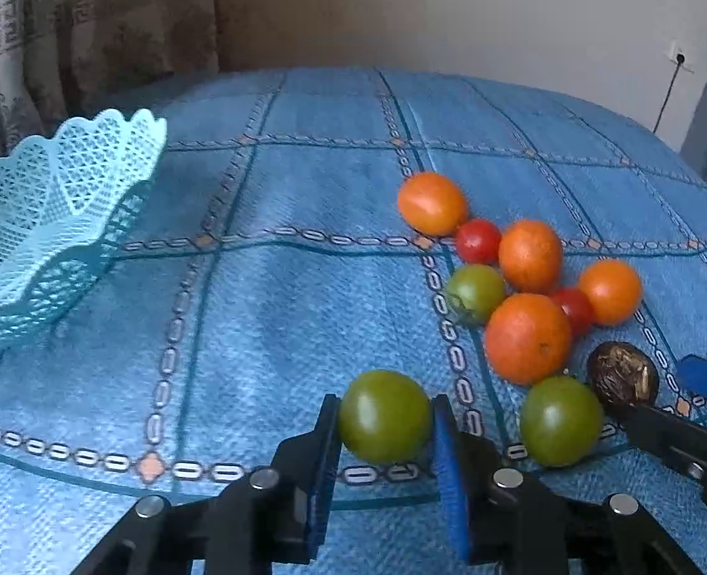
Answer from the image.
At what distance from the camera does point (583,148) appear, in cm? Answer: 34.0 cm, roughly.
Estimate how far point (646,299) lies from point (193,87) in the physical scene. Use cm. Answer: Around 52.4 cm, point to point.
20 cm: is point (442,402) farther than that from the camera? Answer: No
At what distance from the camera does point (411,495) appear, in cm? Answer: I'd say 12.2 cm.
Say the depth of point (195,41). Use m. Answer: Roughly 0.622 m.
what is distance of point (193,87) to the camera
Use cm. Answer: About 41.7 cm.
